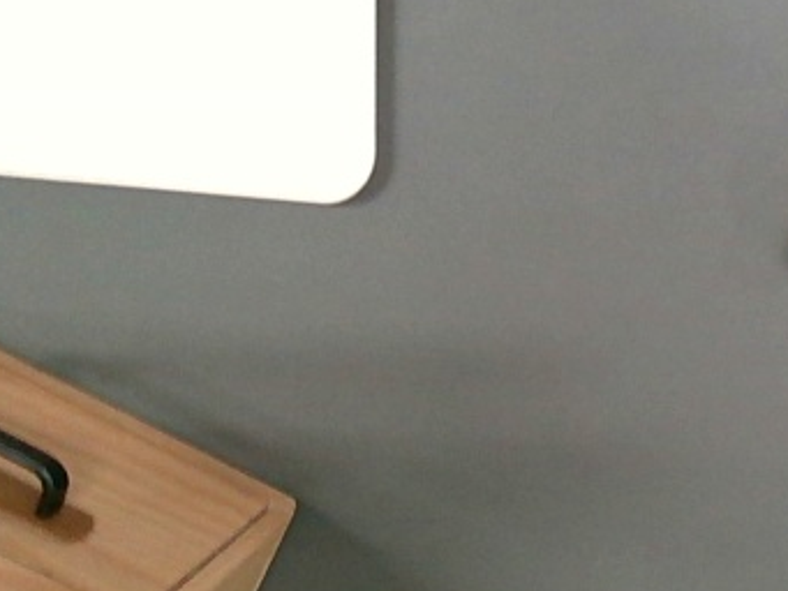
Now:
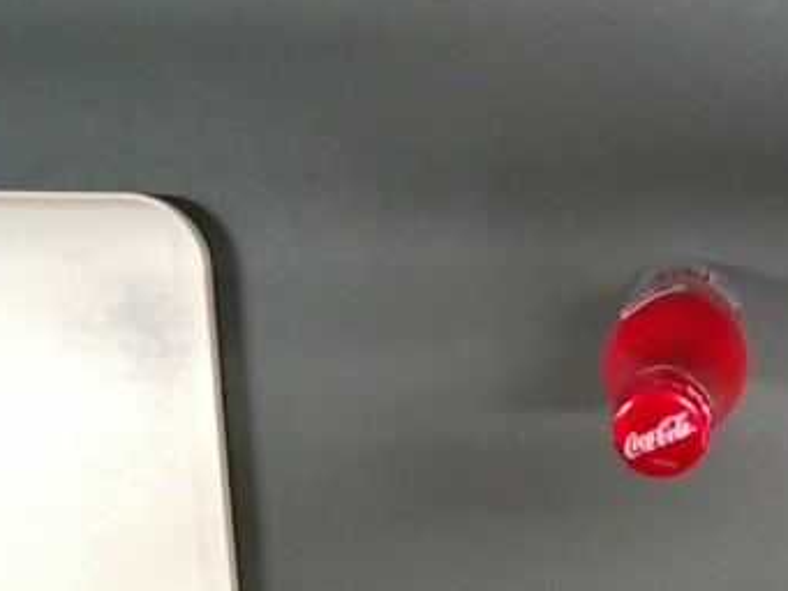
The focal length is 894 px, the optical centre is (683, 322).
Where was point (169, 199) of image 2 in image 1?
out of view
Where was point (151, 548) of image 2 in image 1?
[306, 64]
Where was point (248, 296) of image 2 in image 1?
out of view
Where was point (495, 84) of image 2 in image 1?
out of view
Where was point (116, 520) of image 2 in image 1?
[280, 39]
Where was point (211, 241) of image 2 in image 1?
out of view
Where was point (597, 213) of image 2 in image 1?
out of view
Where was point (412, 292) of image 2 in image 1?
out of view
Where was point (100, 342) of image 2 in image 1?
out of view
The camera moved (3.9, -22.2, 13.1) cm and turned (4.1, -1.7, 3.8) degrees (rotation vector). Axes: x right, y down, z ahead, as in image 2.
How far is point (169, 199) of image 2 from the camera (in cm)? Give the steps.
In image 1: out of view, so can't triangulate
Depth by eye ≈ 41.5 cm
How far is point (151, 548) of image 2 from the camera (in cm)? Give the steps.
In image 1: (306, 64)
Lens distortion: small
Without the rotation = (306, 64) rotated by (-4.1, 1.7, -3.8) degrees = (329, 158)
Shift in y = 158 − 548 = -390 px
Pixels from centre = 158 − 322 = -164 px
Depth = (focal length × move down − pixels from centre × move ahead) / shift = (894 × (-22.2) − (-164) × 13.1) / (-390) = (-19846.8 − (-2148.4)) / (-390) = -17698.4 / (-390) = 45.4 cm
